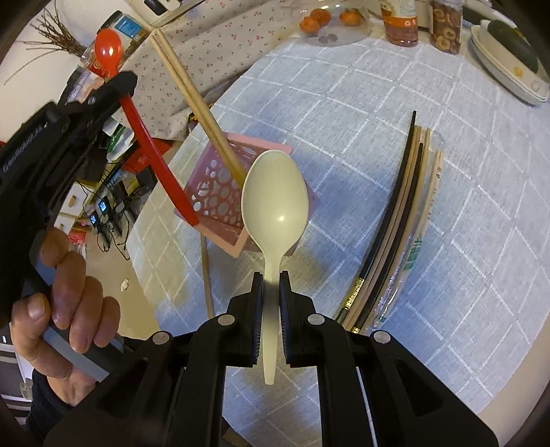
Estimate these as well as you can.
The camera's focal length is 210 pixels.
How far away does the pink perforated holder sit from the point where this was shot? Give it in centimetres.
17.4cm
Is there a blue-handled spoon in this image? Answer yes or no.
no
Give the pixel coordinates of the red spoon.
<151, 158>
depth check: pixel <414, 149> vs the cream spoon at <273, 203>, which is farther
pixel <414, 149>
